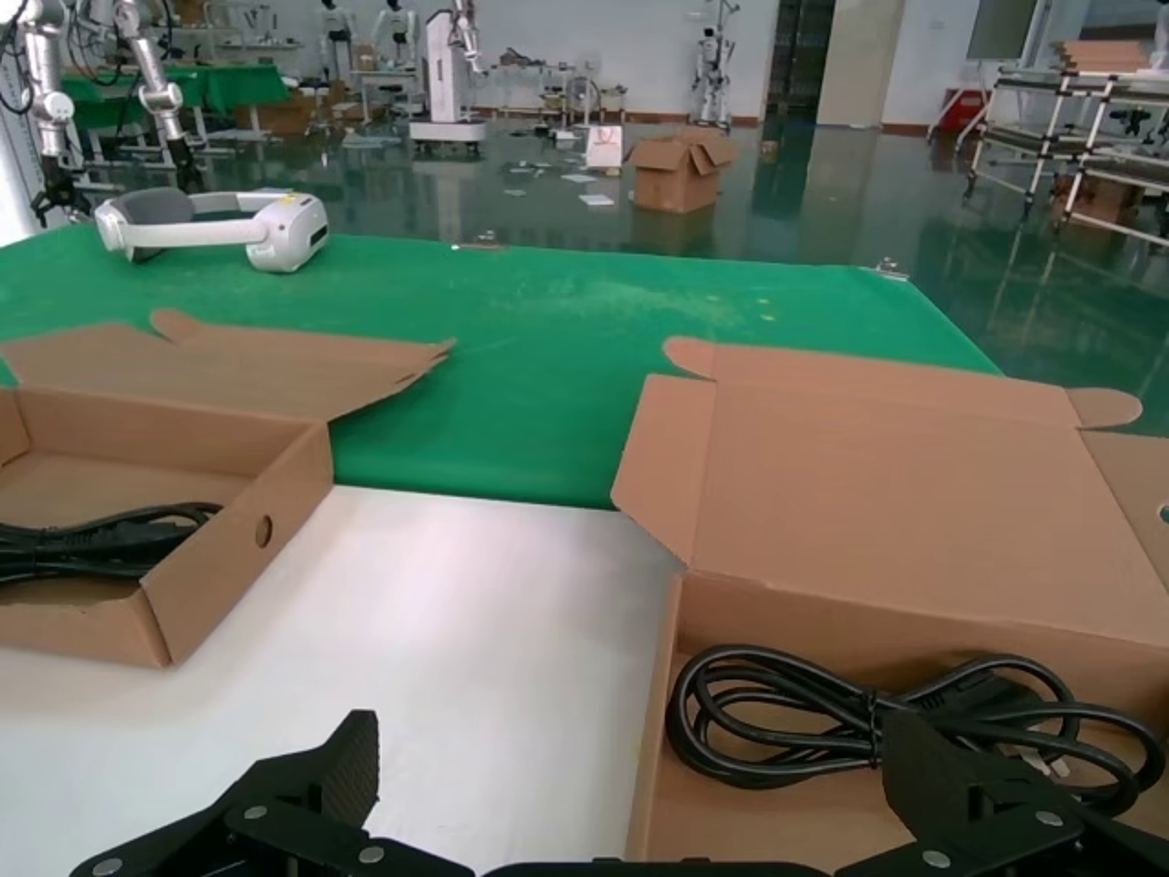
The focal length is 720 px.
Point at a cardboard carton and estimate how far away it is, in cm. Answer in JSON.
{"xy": [680, 165], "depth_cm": 347.4}
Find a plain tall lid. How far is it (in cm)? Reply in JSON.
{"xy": [305, 375], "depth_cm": 58.3}
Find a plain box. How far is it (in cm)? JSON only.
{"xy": [890, 521], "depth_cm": 37.1}
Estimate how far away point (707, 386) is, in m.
0.46
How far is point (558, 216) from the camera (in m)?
3.66
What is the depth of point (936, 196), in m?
4.33
